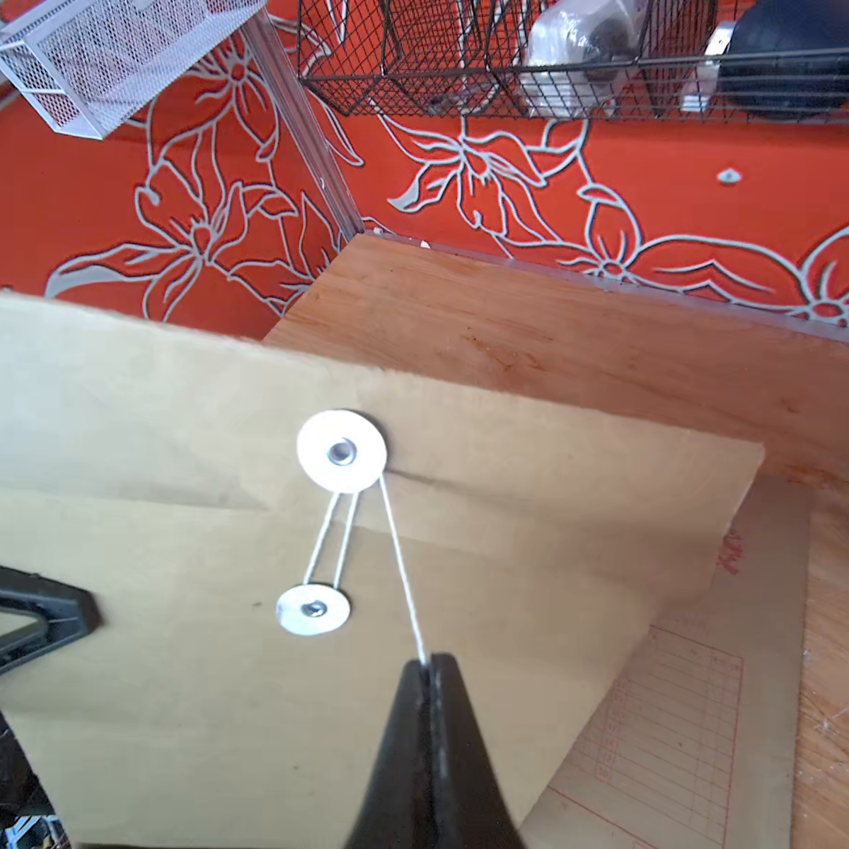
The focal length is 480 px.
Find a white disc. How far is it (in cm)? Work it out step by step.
Position in the image: (342, 449)
Edge pixels: (296, 451), (386, 451)
Size in pixels = 386 - 296 = 90 px
Physical size ≈ 2.4 cm
Distance = focal length · physical size / size in pixels = 480 · 2.4 / 90 = 12.8 cm
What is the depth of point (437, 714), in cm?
7.8
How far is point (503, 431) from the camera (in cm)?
12.4
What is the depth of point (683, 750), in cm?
34.9
